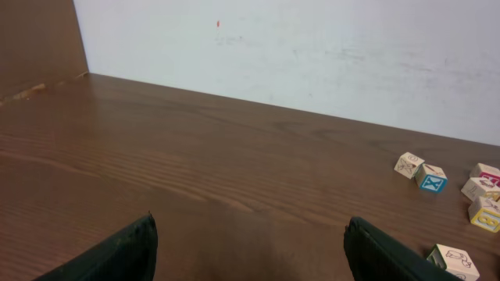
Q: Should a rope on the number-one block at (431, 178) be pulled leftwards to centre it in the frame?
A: Yes.
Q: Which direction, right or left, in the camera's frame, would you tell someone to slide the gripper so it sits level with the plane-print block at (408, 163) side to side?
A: Right.
